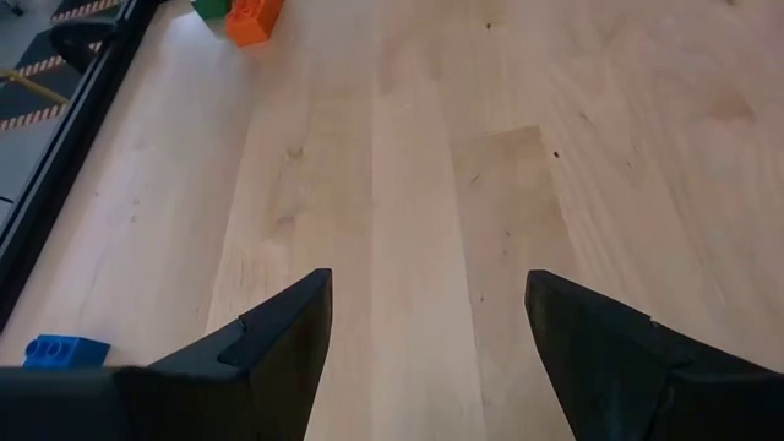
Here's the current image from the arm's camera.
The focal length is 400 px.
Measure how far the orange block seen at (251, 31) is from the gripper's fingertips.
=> Roughly 310 millimeters
